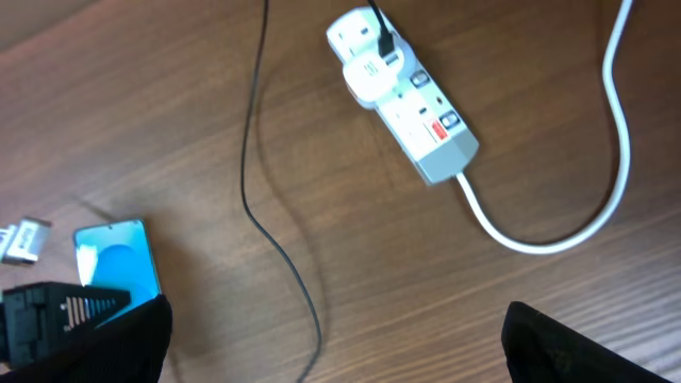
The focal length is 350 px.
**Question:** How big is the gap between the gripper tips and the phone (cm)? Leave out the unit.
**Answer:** 40.4

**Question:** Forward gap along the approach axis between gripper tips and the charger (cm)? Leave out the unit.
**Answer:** 29.8

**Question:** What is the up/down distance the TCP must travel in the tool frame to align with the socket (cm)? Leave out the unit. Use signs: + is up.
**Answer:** +1.6

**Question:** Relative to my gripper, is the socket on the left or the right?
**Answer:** right

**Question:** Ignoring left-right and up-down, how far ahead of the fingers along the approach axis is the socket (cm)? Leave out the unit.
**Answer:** 30.3

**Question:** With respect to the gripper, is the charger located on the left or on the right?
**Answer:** left

